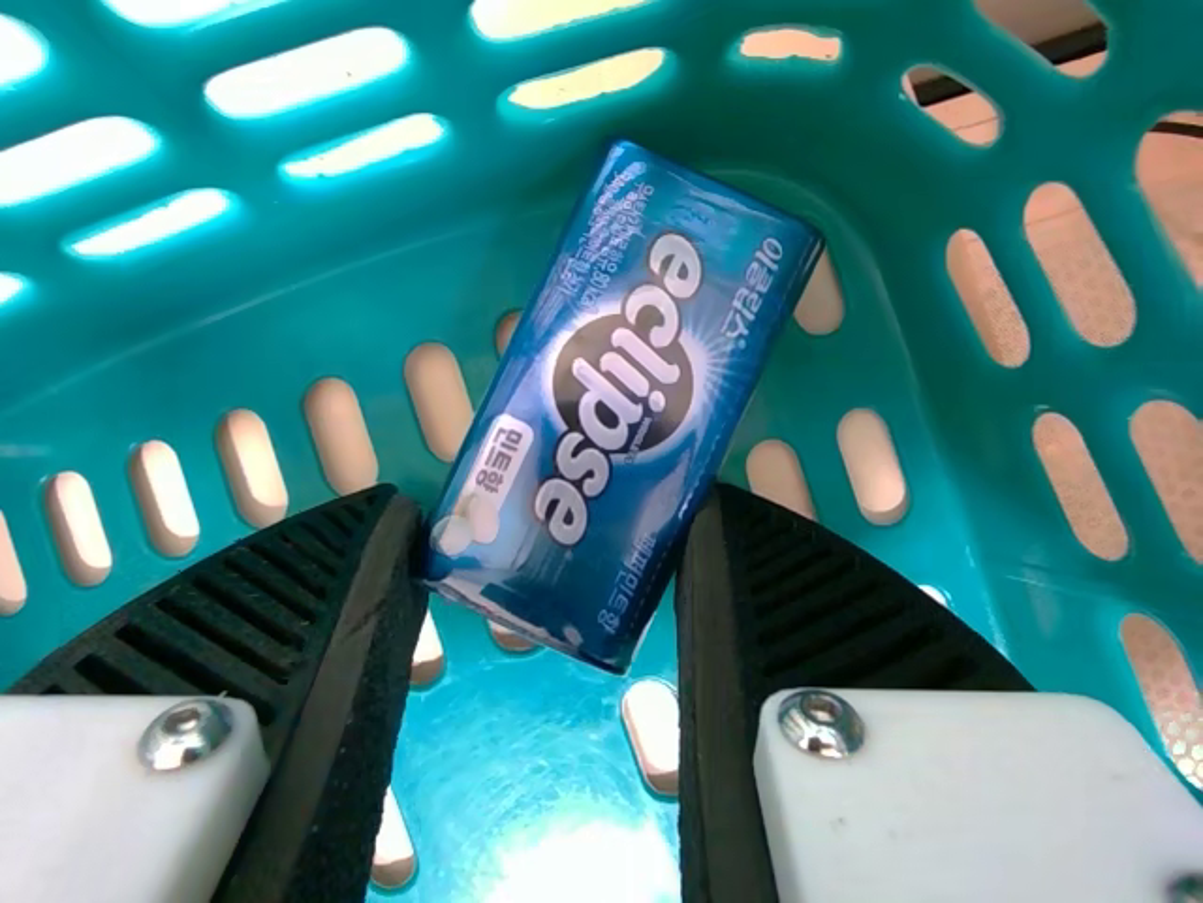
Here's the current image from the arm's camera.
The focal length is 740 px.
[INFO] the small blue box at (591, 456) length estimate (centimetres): 7.5
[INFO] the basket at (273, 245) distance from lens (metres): 0.125
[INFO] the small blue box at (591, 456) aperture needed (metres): 0.037
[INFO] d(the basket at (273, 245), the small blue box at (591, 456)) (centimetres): 6.6
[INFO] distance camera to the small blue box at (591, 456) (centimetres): 11.4
